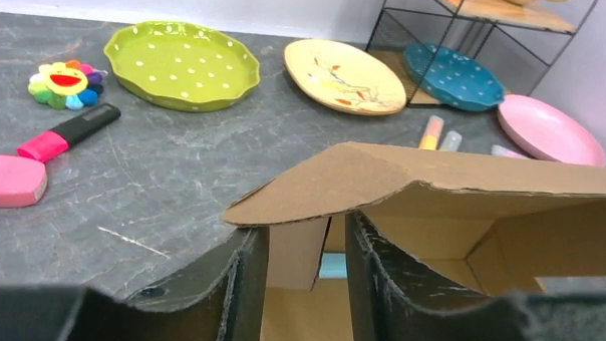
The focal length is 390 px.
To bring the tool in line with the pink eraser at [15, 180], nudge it left.
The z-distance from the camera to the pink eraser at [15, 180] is 32.0 cm.
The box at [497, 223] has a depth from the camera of 37.4 cm.
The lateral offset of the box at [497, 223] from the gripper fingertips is 17.9 cm to the right.
